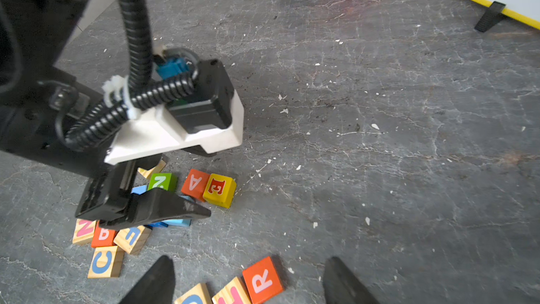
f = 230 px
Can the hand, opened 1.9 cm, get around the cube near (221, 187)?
no

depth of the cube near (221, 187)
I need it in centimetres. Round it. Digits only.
27

